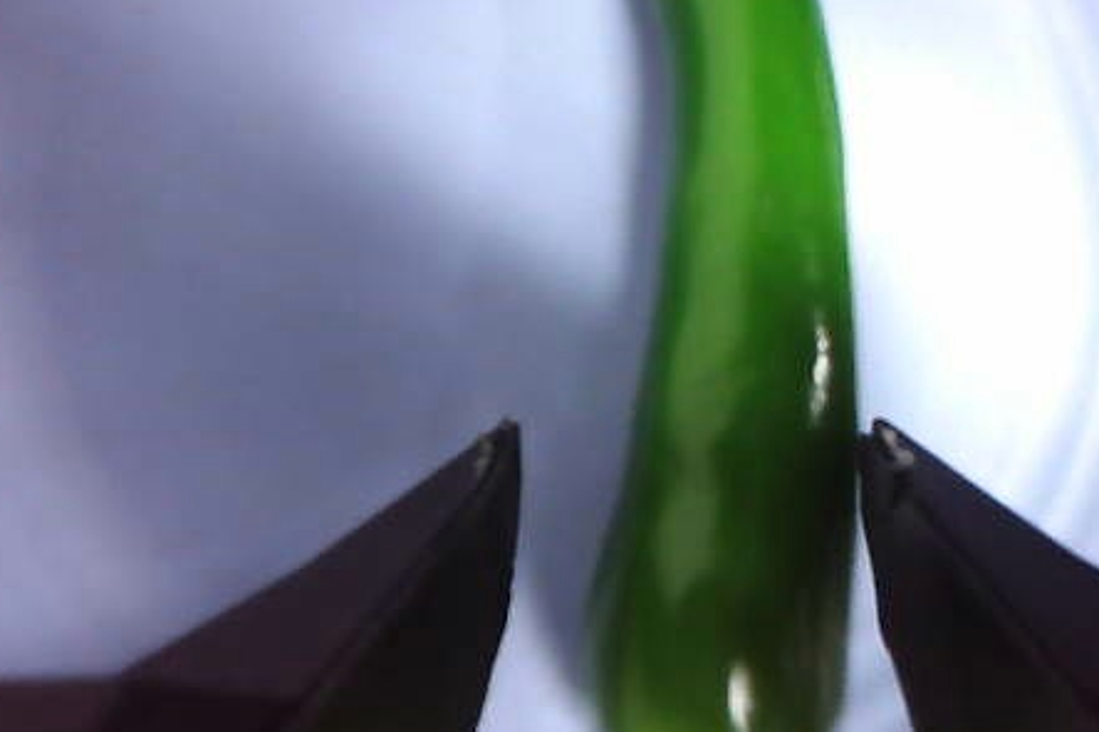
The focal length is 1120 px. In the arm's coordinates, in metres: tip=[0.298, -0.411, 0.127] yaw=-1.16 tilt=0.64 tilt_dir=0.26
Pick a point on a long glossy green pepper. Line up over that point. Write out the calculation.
Long glossy green pepper: at (741, 330)
Going straight down, the gripper lands at: (675, 475)
Gap right in the picture ≈ 0.010 m
Gap up in the picture ≈ 0.021 m
Picture right, in the arm's axes = (cos(yaw), sin(yaw)) = (cos(-1.16), sin(-1.16)) = (0.399, -0.917)
Picture up, in the arm's axes = (-sin(yaw), cos(yaw)) = (0.917, 0.399)
Move = gap right × picture right + gap up × picture up = 0.010 × (0.399, -0.917) + 0.021 × (0.917, 0.399) = (0.023, -0.001) m
New position = tip + move = (0.298, -0.411) + (0.023, -0.001) = (0.321, -0.412) m
Distance to move = √(0.023² + (-0.001)²) = 0.023 m
Lined up already (within 0.02 m)? 0.023 ≥ 0.02, so no
